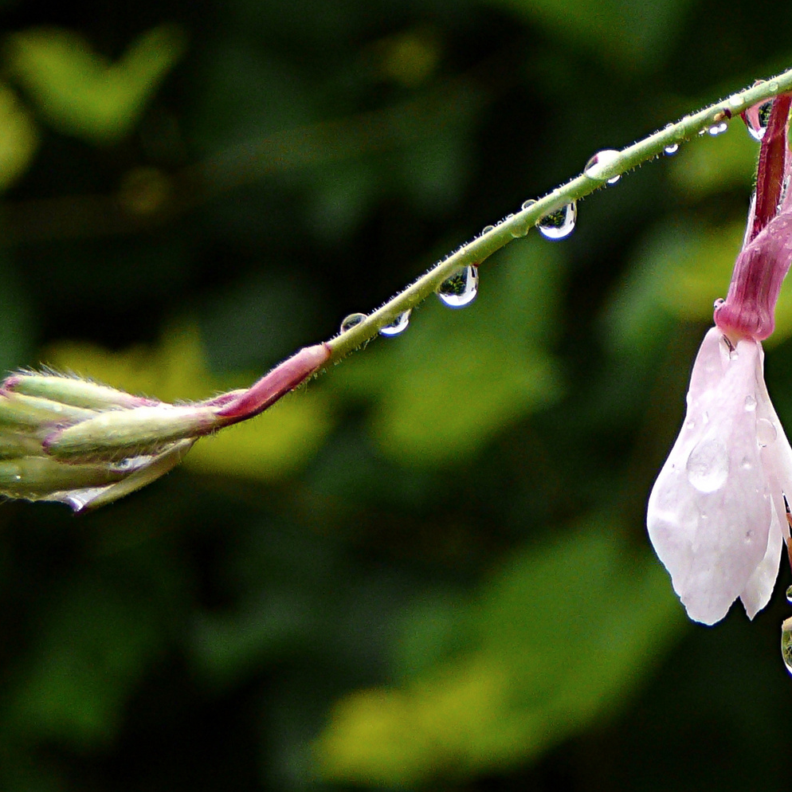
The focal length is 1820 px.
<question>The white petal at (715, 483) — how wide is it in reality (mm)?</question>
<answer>6</answer>
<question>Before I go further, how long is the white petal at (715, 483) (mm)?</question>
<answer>16</answer>
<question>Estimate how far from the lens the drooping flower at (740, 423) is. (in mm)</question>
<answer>101</answer>
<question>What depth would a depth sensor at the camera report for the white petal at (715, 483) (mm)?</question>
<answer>99</answer>
